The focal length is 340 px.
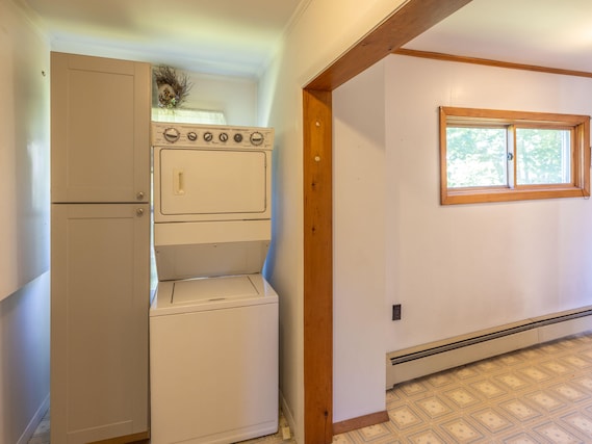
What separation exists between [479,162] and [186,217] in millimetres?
2231

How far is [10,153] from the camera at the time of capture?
1620 mm

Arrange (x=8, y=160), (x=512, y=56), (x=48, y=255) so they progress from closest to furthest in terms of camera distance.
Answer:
(x=8, y=160)
(x=48, y=255)
(x=512, y=56)

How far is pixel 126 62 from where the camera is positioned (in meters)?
1.72

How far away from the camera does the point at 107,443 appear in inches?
70.7

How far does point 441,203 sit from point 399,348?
108cm

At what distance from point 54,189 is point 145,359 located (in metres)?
0.96

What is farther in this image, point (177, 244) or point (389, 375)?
point (389, 375)

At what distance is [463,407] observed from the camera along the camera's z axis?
2.03 meters

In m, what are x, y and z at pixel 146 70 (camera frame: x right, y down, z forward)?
(-0.75, -0.76, 1.75)

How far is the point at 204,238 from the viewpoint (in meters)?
1.90

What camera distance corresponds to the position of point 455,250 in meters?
2.53

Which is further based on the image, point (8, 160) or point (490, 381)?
point (490, 381)

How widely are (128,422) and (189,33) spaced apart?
84.3 inches

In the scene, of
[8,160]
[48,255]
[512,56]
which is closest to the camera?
[8,160]

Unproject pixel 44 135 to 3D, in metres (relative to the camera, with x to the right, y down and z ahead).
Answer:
(-1.43, -0.49, 2.00)

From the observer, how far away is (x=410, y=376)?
230cm

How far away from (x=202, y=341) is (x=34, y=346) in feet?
3.35

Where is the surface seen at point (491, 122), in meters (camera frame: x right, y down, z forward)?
(1.54, -0.78, 2.65)

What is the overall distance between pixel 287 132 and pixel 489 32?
1396mm

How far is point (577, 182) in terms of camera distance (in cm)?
301

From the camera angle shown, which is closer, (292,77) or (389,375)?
(292,77)

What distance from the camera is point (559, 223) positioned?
2.91 m
